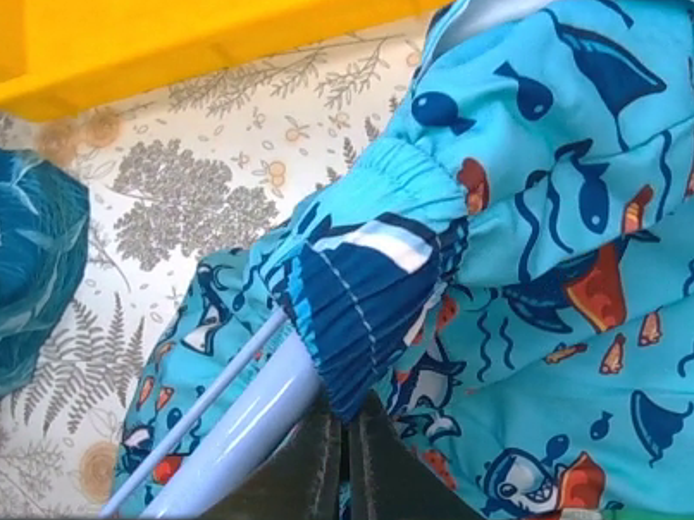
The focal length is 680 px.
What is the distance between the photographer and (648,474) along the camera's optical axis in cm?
29.8

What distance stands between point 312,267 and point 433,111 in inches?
1.70

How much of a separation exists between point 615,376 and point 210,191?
0.907 ft

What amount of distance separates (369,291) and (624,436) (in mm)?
234

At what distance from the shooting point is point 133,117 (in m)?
0.483

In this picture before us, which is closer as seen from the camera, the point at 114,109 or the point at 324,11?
the point at 324,11

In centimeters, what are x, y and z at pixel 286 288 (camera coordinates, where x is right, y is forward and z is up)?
(-1.1, 12.1, -0.5)

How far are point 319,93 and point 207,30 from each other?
0.079m

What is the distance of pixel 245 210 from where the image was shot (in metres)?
0.441

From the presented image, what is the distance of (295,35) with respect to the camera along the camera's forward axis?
16.85 inches

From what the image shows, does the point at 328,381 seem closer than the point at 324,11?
Yes

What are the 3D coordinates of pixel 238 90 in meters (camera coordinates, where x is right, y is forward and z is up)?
(-0.072, 0.460, 0.111)

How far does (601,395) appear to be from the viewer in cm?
30.5

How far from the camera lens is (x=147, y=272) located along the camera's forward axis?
1.493 feet

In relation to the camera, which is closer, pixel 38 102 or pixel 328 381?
pixel 328 381

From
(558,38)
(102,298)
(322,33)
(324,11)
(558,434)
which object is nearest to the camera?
(558,38)

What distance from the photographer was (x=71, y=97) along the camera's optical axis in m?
0.465

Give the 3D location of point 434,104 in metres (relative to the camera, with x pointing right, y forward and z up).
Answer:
(0.018, 0.138, 0.031)

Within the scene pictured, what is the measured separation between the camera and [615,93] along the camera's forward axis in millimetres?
147

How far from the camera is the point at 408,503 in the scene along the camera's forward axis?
0.082 m

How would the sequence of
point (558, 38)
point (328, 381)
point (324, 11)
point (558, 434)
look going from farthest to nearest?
1. point (324, 11)
2. point (558, 434)
3. point (558, 38)
4. point (328, 381)

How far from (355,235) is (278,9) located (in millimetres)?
301

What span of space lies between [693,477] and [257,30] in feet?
1.093
